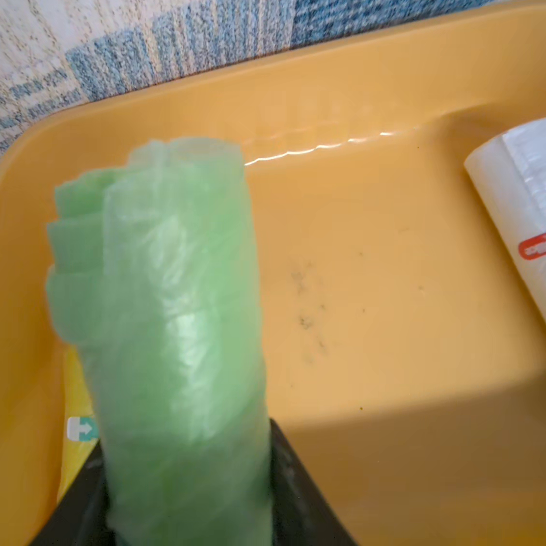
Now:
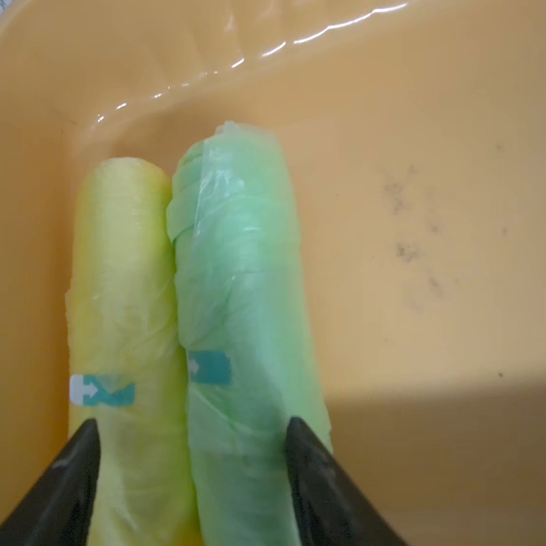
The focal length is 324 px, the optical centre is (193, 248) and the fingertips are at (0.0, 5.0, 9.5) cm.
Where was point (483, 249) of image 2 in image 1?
[351, 322]
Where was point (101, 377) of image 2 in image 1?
[94, 418]
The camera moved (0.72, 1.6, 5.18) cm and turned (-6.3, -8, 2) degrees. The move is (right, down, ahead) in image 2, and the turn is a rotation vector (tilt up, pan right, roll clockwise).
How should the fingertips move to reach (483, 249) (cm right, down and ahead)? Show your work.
Same point in image 1: (351, 322)
Lens distortion: small
With the camera's turn undone = (351, 322) rotated by (6.3, 8, -2) degrees = (410, 283)
Parallax in x = 410 - 483 = -73 px
Pixels from centre = 410 - 193 = 217 px
Depth = (focal length × move right - pixels from centre × move ahead) / parallax = (324 × 0.72 - 217 × 5.18) / (-73) = (233.28 - 1124.06) / (-73) = -890.78 / (-73) = 12.2 cm
Right of the camera = (x - centre x) × depth / focal length = (483 - 193) × 12.2 / 324 = 10.9 cm
Down from the camera = (y - centre y) × depth / focal length = (249 - 248) × 12.2 / 324 = 0.0 cm
From the fingertips = (right, down, depth) - fingertips = (10.9, 0.0, 12.2) - (0.0, 5.0, 9.5) = (10.9, -5.0, 2.7) cm
Would closing now pinch that exact spot? no
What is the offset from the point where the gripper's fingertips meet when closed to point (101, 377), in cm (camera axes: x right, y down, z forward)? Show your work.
Same point in image 1: (94, 418)
Lens distortion: small
With the camera's turn undone = (94, 418) rotated by (6.3, 8, -2) degrees = (150, 373)
Parallax in x = 150 - 101 = 49 px
Pixels from centre = 150 - 193 = -43 px
Depth = (focal length × move right - pixels from centre × move ahead) / parallax = (324 × 0.72 - (-43) × 5.18) / 49 = (233.28 - (-222.74)) / 49 = 456.02 / 49 = 9.3 cm
Right of the camera ≈ -2.6 cm
Down from the camera ≈ 3.5 cm
From the fingertips = (right, down, depth) - fingertips = (-2.6, 3.5, 9.3) - (0.0, 5.0, 9.5) = (-2.6, -1.5, -0.2) cm
Would closing now pinch that exact spot? maybe
